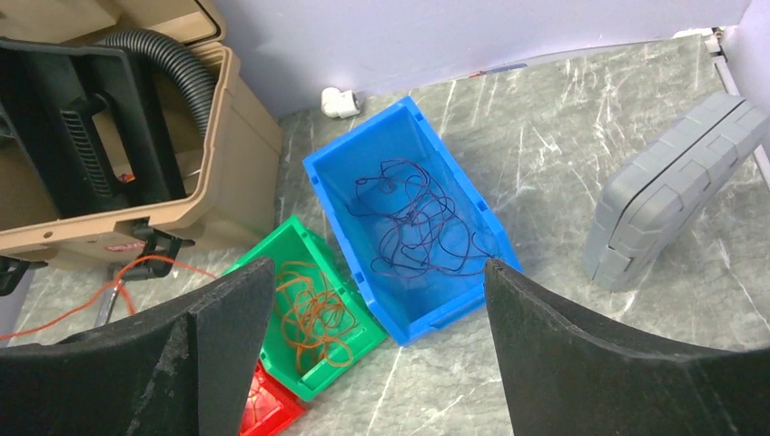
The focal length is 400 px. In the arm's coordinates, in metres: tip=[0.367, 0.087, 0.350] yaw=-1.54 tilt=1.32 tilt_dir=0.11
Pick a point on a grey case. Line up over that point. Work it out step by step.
Grey case: pixel (672, 182)
Going straight down, the gripper lands at: (479, 356)
Error right in the picture ~ 0.158 m
Error up in the picture ~ 0.087 m
Picture right, in the arm's axes = (cos(yaw), sin(yaw)) = (cos(-1.54), sin(-1.54)) = (0.031, -1.000)
Picture up, in the arm's axes = (-sin(yaw), cos(yaw)) = (1.000, 0.031)
Move = error right * picture right + error up * picture up = 0.158 * (0.031, -1.000) + 0.087 * (1.000, 0.031) = (0.092, -0.155) m
New position = tip + move = (0.367, 0.087) + (0.092, -0.155) = (0.459, -0.068) m
Length of the move = sqrt(0.092**2 + (-0.155)**2) = 0.180 m
Lined up before moving (within 0.02 m)? 0.180 >= 0.02, so no
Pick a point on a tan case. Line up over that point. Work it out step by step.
Tan case: pixel (236, 154)
Going straight down, the gripper lands at: (479, 356)
Error right in the picture ~ -0.271 m
Error up in the picture ~ 0.238 m
Picture right, in the arm's axes = (cos(yaw), sin(yaw)) = (cos(-1.54), sin(-1.54)) = (0.031, -1.000)
Picture up, in the arm's axes = (-sin(yaw), cos(yaw)) = (1.000, 0.031)
Move = error right * picture right + error up * picture up = -0.271 * (0.031, -1.000) + 0.238 * (1.000, 0.031) = (0.230, 0.278) m
New position = tip + move = (0.367, 0.087) + (0.230, 0.278) = (0.597, 0.365) m
Length of the move = sqrt(0.230**2 + 0.278**2) = 0.361 m
Lined up before moving (within 0.02 m)? 0.361 >= 0.02, so no
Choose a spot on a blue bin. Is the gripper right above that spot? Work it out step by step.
Blue bin: pixel (363, 154)
Going straight down, the gripper lands at: (479, 356)
Error right in the picture ~ -0.116 m
Error up in the picture ~ 0.239 m
Picture right, in the arm's axes = (cos(yaw), sin(yaw)) = (cos(-1.54), sin(-1.54)) = (0.031, -1.000)
Picture up, in the arm's axes = (-sin(yaw), cos(yaw)) = (1.000, 0.031)
Move = error right * picture right + error up * picture up = -0.116 * (0.031, -1.000) + 0.239 * (1.000, 0.031) = (0.235, 0.123) m
New position = tip + move = (0.367, 0.087) + (0.235, 0.123) = (0.602, 0.210) m
Length of the move = sqrt(0.235**2 + 0.123**2) = 0.265 m
Lined up (within 0.02 m)? 0.265 >= 0.02, so no
